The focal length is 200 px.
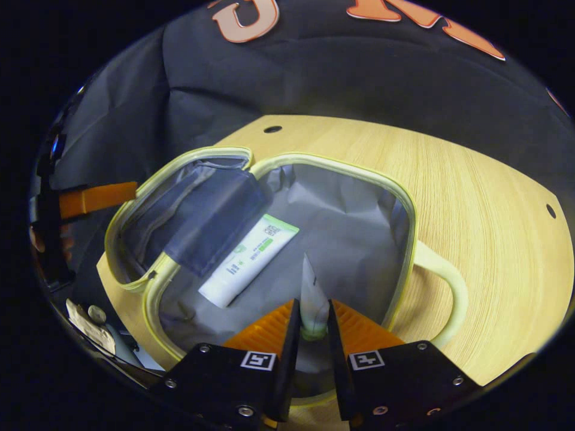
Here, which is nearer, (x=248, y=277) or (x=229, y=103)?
(x=248, y=277)

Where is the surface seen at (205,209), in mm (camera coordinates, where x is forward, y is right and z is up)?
(202, -92, 8)

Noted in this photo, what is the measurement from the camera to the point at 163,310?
0.561ft

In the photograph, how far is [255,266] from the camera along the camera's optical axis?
20.6 cm

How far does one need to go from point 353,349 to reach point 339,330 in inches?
0.87

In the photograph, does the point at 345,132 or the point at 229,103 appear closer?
the point at 345,132

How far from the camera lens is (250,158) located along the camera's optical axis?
0.266 m

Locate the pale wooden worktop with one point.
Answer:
(481, 197)

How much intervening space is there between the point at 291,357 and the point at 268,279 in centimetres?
14.2

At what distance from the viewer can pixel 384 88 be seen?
1.040ft

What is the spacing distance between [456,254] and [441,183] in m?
0.158

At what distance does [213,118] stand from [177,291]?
69.8 cm

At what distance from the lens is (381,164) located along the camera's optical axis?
0.317m

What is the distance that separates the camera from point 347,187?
0.239 metres

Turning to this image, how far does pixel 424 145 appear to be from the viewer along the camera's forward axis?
33.7 cm

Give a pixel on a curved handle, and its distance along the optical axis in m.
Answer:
(460,299), 0.096 m

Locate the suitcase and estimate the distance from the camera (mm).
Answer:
(405, 206), 177 mm

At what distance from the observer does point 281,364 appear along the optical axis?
5.9cm

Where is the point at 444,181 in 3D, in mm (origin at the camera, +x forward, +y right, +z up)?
(261, 283, 77)
